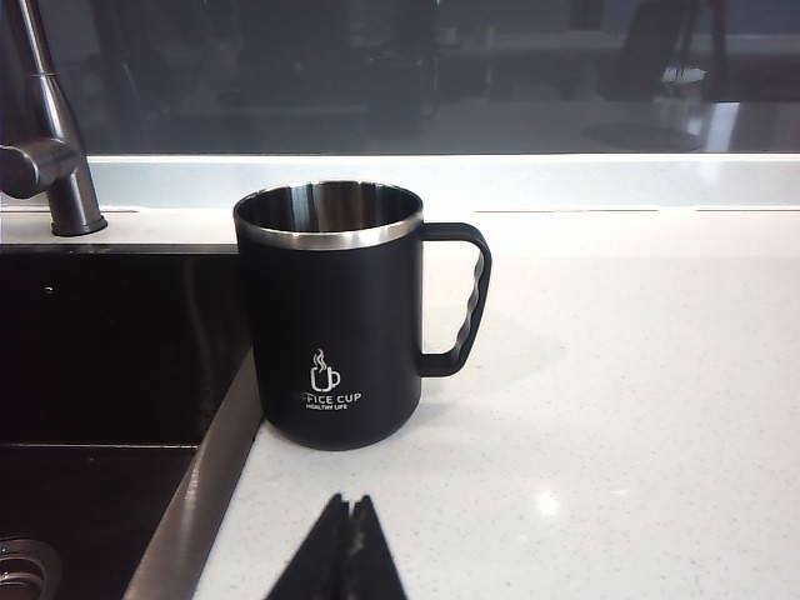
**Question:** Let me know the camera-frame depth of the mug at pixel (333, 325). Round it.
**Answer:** Around 23 centimetres

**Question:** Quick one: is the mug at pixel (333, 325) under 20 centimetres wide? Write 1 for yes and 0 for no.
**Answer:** 1

